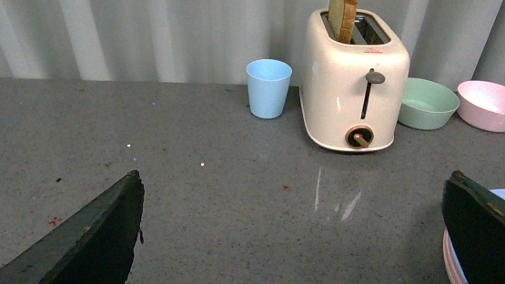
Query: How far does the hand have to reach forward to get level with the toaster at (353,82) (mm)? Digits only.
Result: 357
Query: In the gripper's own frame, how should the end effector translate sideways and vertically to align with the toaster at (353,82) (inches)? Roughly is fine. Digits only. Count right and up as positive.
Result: [5, -6]
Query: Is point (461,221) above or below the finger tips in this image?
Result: below
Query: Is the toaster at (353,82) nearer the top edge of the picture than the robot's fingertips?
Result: yes
